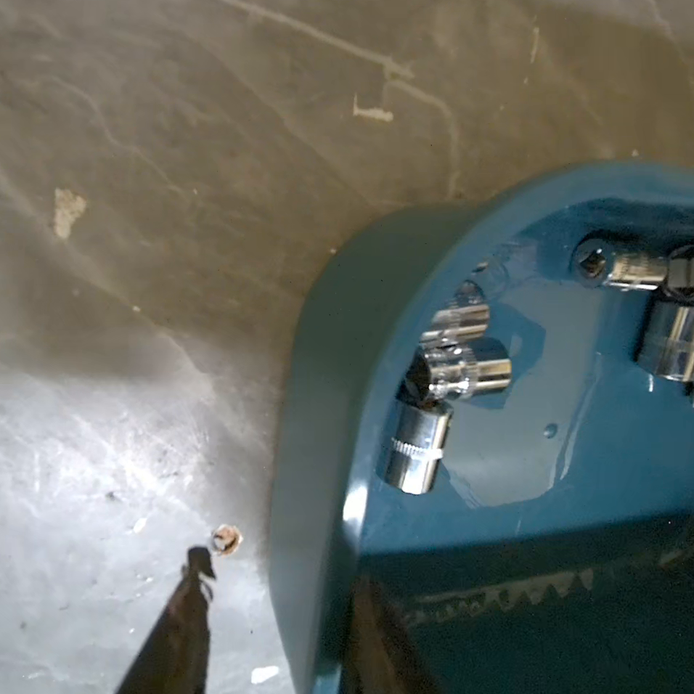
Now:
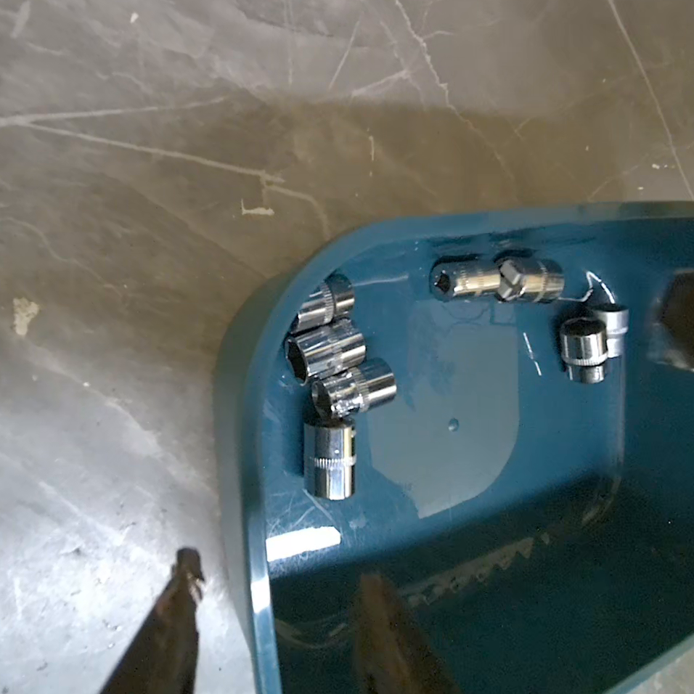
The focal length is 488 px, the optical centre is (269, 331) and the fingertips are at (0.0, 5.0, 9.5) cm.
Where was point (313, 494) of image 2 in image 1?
[382, 478]
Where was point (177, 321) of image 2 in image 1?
[253, 245]
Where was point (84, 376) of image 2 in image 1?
[135, 298]
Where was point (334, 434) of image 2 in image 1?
[429, 419]
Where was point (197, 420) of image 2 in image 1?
[261, 368]
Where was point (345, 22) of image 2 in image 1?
out of view
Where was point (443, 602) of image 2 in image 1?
[487, 617]
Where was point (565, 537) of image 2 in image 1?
[635, 576]
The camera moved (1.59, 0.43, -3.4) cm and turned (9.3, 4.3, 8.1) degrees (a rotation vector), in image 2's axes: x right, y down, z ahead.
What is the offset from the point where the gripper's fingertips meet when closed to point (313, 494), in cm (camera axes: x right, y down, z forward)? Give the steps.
Same point in image 1: (382, 478)
Lens distortion: small
With the camera's turn undone = (382, 478) rotated by (-9.3, -4.3, -8.1) degrees = (376, 550)
Shift in x = 376 - 313 = 63 px
Pixels from centre = 376 - 269 = 107 px
Depth = (focal length * move right - pixels from centre * move ahead) / shift = (488 * 1.59 - 107 * (-3.4)) / 63 = (775.92 - (-363.8)) / 63 = 1139.72 / 63 = 18.1 cm
Right of the camera: about 1.6 cm
Down from the camera: about 5.7 cm
Offset = (right, down, depth) - fingertips = (1.6, 5.7, 18.1) - (0.0, 5.0, 9.5) = (1.6, 0.7, 8.6) cm
If I closed now, would that point be between the fingertips? no
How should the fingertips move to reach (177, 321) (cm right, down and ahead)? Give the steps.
Same point in image 1: (253, 245)
Lens distortion: small
With the camera's turn undone = (253, 245) rotated by (-9.3, -4.3, -8.1) degrees = (210, 330)
Shift in x = 210 - 177 = 33 px
Pixels from centre = 210 - 269 = -59 px
Depth = (focal length * move right - pixels from centre * move ahead) / shift = (488 * 1.59 - (-59) * (-3.4)) / 33 = (775.92 - 200.6) / 33 = 575.32 / 33 = 17.4 cm
Right of the camera = (x - centre x) * depth / focal length = (177 - 269) * 17.4 / 488 = -3.3 cm
Down from the camera = (y - centre y) * depth / focal length = (321 - 331) * 17.4 / 488 = -0.4 cm
Offset = (right, down, depth) - fingertips = (-3.3, -0.4, 17.4) - (0.0, 5.0, 9.5) = (-3.3, -5.4, 7.9) cm
If I closed now, would that point be between the fingertips? no
